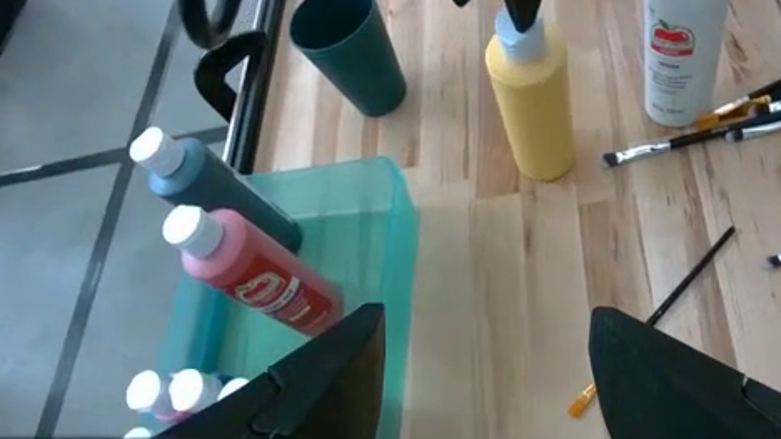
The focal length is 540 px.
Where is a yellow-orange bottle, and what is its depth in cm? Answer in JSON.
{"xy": [526, 55], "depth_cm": 32.9}
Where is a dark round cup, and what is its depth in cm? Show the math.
Position in the image: (369, 67)
Edges: (314, 64), (388, 37)
Span in the image = √((388 − 314)² + (64 − 37)²) = 79 px
True span ≈ 6.7 cm
Distance from the camera = focal length × true span ÷ span in the image = 540 × 6.7 ÷ 79 = 45.8 cm
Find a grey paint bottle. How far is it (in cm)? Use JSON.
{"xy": [192, 177], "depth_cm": 37.8}
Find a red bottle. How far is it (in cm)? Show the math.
Position in the image: (236, 259)
Edges: (236, 299), (269, 238)
Span in the image = √((269 − 236)² + (299 − 238)²) = 69 px
True span ≈ 4.6 cm
Distance from the camera = focal length × true span ÷ span in the image = 540 × 4.6 ÷ 69 = 36.0 cm
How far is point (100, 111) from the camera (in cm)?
222.4
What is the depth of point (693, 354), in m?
0.083
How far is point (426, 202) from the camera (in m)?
0.472
